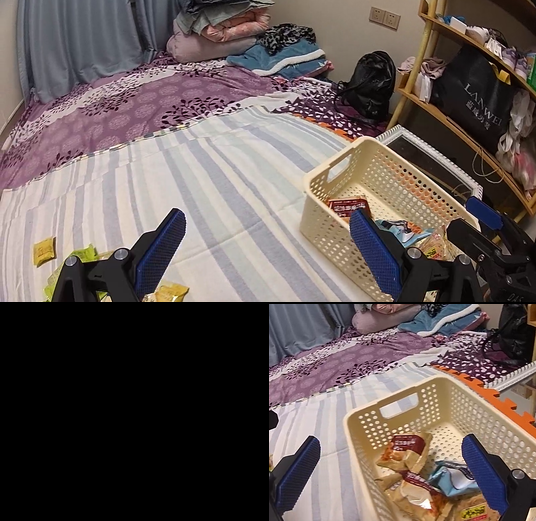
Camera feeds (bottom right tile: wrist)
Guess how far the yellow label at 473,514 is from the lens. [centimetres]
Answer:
17.2cm or so.
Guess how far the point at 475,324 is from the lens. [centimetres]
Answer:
99.4cm or so.
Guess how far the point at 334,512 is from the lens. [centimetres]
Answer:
25.1cm or so.
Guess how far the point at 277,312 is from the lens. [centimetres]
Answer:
108.8cm or so.
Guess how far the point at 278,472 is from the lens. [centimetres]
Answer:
7.0cm or so.
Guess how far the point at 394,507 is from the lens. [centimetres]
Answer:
24.9cm or so.
